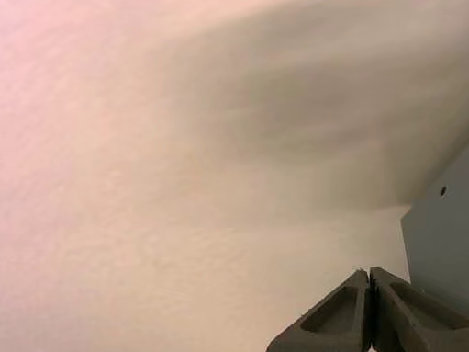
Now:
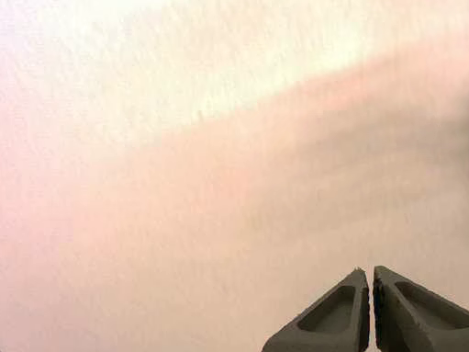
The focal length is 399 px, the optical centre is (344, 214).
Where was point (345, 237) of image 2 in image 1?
[322, 205]
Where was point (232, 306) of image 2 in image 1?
[159, 290]
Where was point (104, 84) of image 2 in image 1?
out of view
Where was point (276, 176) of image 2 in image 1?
[192, 108]
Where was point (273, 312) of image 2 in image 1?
[221, 295]
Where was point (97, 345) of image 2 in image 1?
out of view
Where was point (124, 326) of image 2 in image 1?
[10, 313]
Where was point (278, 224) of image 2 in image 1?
[208, 187]
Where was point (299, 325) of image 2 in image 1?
on the gripper
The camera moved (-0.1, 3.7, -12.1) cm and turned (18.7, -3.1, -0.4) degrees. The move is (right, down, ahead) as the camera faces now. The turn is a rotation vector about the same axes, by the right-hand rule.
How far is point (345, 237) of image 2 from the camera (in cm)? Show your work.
Same point in image 1: (322, 205)
Lens distortion: small
With the camera's turn undone = (322, 205) rotated by (-18.7, 3.1, 0.4) degrees = (343, 339)
Parallax in y = 339 − 237 = 102 px
Pixels from centre = 339 − 214 = 125 px
Depth = (focal length × move down − pixels from centre × move ahead) / parallax = (399 × 3.7 − 125 × (-12.1)) / 102 = (1476.3 − (-1512.5)) / 102 = 2988.8 / 102 = 29.3 cm
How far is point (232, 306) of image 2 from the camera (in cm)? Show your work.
Same point in image 1: (159, 290)
Lens distortion: small
With the camera's turn undone = (159, 290) rotated by (-18.7, 3.1, 0.4) degrees = (162, 434)
Parallax in y = 434 − 306 = 128 px
Pixels from centre = 434 − 214 = 220 px
Depth = (focal length × move down − pixels from centre × move ahead) / parallax = (399 × 3.7 − 220 × (-12.1)) / 128 = (1476.3 − (-2662)) / 128 = 4138.3 / 128 = 32.3 cm
